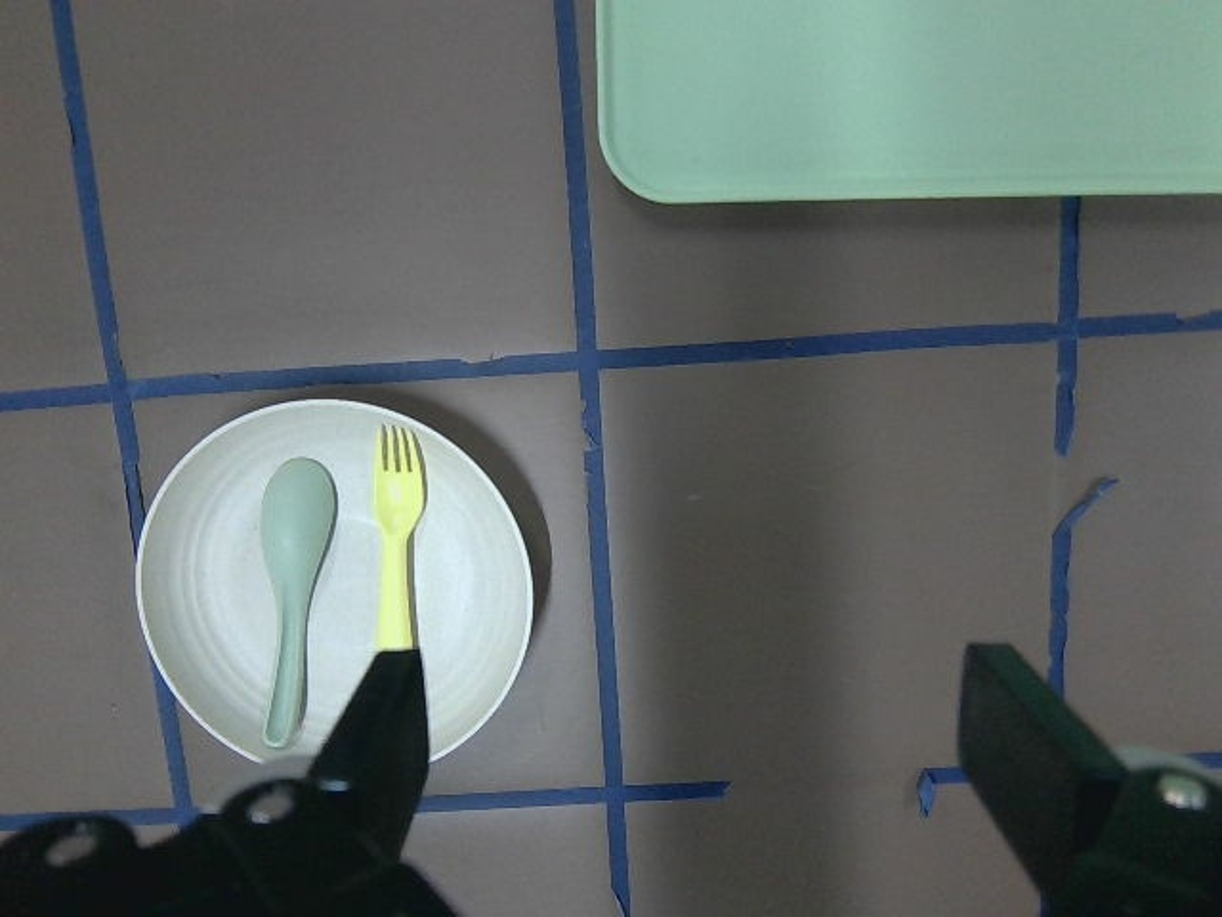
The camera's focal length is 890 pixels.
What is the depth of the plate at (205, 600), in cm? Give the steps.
Actual size ≈ 19.6 cm
Edge pixels: (136, 579), (529, 579)
Apparent size = 529 - 136 = 393 px
Depth = focal length × actual size / apparent size = 890 × 19.6 / 393 = 44.4 cm
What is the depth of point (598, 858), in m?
0.498
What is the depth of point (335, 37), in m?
0.421
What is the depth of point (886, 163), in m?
0.427
